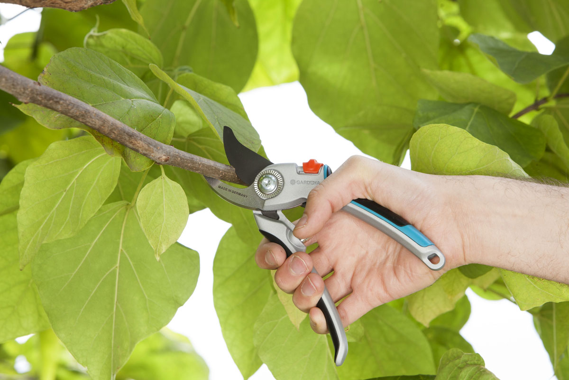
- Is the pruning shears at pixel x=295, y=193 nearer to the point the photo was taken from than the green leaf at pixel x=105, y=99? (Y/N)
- N
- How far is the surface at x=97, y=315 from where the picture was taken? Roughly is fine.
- 53 cm
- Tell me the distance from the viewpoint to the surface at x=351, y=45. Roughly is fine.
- 71 cm
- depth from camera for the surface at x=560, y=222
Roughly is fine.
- 56 cm
